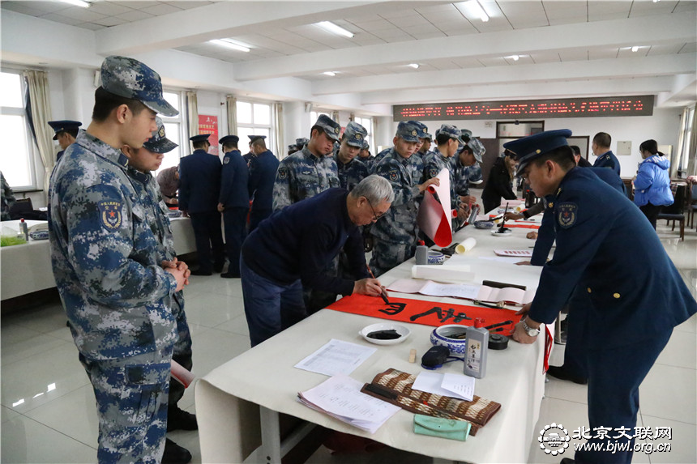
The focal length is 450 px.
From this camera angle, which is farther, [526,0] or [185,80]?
[185,80]

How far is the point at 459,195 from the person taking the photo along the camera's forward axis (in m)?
4.92

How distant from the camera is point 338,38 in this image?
7.63 meters

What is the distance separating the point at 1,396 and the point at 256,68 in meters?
7.85

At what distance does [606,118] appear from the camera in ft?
44.2

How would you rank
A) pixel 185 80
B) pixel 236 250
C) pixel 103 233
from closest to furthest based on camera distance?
pixel 103 233
pixel 236 250
pixel 185 80

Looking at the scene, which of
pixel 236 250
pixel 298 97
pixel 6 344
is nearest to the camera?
pixel 6 344

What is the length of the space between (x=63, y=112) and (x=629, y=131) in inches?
563

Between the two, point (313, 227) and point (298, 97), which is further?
point (298, 97)

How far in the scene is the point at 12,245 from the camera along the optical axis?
3.75m

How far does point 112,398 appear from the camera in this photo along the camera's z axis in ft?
4.59

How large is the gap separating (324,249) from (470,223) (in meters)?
2.93

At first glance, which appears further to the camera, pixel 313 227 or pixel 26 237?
pixel 26 237

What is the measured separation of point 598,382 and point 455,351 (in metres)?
0.57

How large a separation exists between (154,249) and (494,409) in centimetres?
115

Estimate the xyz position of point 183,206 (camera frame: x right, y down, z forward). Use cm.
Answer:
(-196, -31, 535)

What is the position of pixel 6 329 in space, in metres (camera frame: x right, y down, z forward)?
(-2.83, 0.81, 3.72)

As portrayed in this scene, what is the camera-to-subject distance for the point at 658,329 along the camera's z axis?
1547 mm

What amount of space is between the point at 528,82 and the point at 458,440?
1109 centimetres

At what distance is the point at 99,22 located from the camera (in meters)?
6.45

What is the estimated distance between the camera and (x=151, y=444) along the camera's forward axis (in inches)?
58.7

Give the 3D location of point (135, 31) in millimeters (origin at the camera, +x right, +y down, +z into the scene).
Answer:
(-3048, -2868, 6457)

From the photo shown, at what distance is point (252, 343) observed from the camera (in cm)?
227
